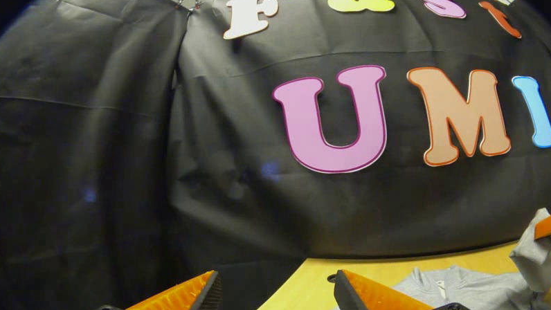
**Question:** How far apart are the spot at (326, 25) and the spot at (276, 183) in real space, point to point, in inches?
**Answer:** 24.5 inches

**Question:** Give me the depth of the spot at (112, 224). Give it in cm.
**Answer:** 42.1 centimeters

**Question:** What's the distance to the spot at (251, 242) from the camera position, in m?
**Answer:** 0.677 meters

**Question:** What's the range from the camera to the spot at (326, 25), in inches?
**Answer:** 24.2 inches

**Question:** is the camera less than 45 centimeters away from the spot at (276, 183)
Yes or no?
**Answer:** no

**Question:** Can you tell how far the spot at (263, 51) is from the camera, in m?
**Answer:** 0.682 meters

